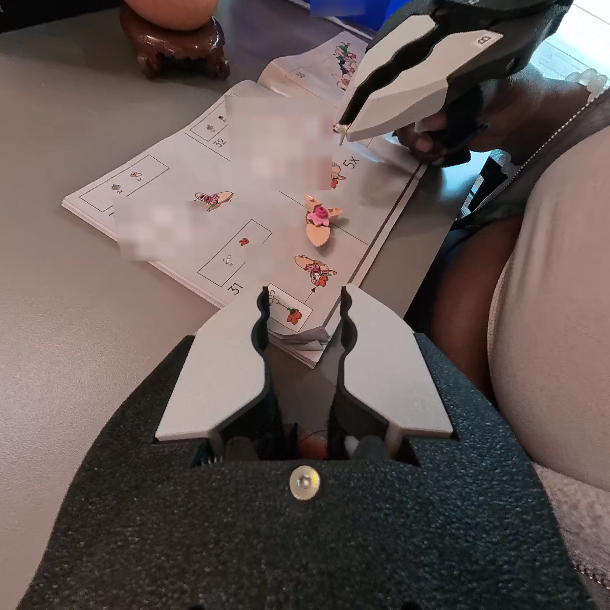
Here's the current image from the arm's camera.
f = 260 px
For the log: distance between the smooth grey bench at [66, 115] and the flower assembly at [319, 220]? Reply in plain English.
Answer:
The vector from the smooth grey bench at [66, 115] to the flower assembly at [319, 220] has a length of 193 mm.
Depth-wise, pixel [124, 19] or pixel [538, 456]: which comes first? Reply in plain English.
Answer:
Checking pixel [124, 19] against pixel [538, 456], the one with less depth is pixel [538, 456].
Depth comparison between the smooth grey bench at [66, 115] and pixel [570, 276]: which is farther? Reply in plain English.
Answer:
Ranking the smooth grey bench at [66, 115] and pixel [570, 276] by depth, the farther comes out as the smooth grey bench at [66, 115].
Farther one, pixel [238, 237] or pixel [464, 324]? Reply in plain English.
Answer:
Between pixel [238, 237] and pixel [464, 324], the more distant from the lens is pixel [464, 324].
